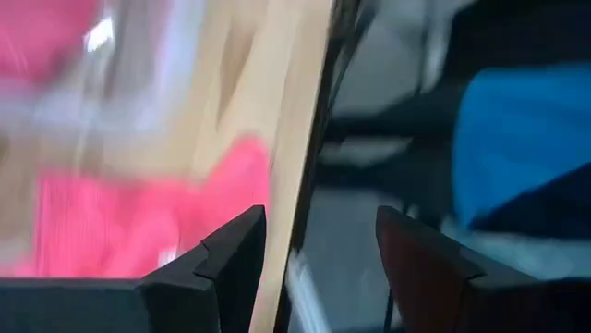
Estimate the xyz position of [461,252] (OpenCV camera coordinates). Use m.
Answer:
(0.039, 0.020, 0.071)

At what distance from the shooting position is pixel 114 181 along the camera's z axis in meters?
0.271

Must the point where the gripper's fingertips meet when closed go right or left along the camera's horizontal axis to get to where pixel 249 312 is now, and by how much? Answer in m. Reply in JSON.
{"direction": "left", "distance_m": 0.024}

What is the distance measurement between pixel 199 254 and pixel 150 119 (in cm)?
26.5

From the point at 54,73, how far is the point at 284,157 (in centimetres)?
24.9

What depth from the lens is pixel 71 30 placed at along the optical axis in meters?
0.254

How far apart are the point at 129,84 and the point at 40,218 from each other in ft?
0.448

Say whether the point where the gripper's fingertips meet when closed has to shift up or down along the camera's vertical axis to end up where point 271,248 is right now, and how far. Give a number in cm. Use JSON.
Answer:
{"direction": "down", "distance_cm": 8.2}

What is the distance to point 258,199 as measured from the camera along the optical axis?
36.8 centimetres

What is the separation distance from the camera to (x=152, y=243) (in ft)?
0.950

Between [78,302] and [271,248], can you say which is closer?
[78,302]

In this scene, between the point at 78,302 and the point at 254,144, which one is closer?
the point at 78,302

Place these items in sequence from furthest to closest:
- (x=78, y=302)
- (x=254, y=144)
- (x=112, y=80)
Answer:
(x=254, y=144), (x=112, y=80), (x=78, y=302)

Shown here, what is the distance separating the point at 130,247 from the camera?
276 mm

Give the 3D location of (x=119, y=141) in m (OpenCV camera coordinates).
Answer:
(-0.165, -0.026, 0.276)

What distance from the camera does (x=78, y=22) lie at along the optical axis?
0.257 m

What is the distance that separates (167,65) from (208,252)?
0.291m

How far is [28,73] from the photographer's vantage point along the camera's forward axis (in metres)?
0.236

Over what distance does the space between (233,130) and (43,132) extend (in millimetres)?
172

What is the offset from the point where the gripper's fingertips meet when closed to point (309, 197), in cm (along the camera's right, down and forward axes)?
(0.7, 2.1, 31.0)

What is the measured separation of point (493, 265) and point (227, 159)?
307 millimetres

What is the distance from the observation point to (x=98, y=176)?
263 millimetres

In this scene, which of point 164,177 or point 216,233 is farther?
point 164,177

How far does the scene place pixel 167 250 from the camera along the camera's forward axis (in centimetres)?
29.8

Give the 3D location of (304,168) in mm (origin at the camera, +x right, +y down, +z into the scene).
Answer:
(10, 0, 420)

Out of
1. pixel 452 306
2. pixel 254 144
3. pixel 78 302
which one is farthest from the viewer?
pixel 254 144

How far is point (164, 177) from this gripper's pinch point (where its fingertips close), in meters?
0.239
